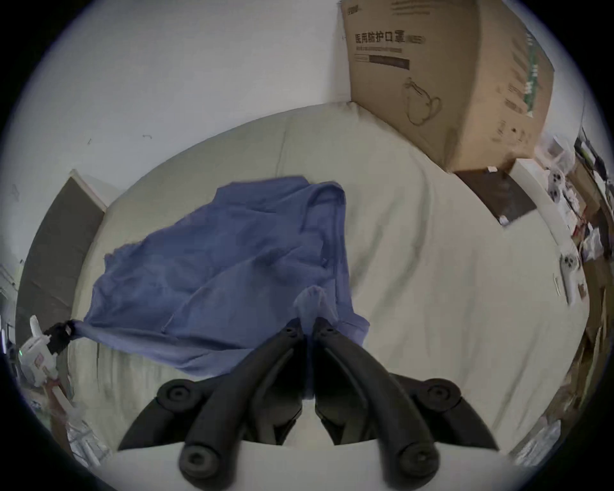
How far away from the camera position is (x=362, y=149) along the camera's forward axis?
0.368 metres

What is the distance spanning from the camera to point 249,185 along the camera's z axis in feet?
0.990

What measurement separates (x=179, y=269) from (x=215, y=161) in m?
0.367

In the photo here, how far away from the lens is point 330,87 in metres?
0.568

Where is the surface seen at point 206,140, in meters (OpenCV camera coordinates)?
(-0.429, -0.447, 0.613)

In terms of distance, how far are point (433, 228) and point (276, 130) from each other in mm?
516

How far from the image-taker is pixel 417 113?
315mm

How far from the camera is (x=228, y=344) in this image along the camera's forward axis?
167 mm

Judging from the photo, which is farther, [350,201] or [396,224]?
[350,201]

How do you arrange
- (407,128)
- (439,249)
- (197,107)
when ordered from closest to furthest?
1. (439,249)
2. (407,128)
3. (197,107)

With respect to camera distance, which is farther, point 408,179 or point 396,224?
point 408,179

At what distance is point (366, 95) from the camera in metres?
0.497

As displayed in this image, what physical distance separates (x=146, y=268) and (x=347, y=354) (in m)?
0.369

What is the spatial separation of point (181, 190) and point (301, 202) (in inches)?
15.36

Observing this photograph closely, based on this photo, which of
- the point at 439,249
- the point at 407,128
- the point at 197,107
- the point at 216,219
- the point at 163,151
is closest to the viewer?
the point at 439,249

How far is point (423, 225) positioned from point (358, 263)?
0.125 metres

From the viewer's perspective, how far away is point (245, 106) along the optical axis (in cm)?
57.1

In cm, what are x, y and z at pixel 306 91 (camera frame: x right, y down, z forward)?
(-0.1, -63.3, 57.2)

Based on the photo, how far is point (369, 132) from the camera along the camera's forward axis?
414 millimetres

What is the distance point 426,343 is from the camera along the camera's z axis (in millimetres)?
160

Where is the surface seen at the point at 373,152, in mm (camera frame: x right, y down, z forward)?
(151, -210, 357)

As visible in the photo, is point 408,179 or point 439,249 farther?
point 408,179

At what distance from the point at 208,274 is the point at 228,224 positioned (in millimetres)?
84
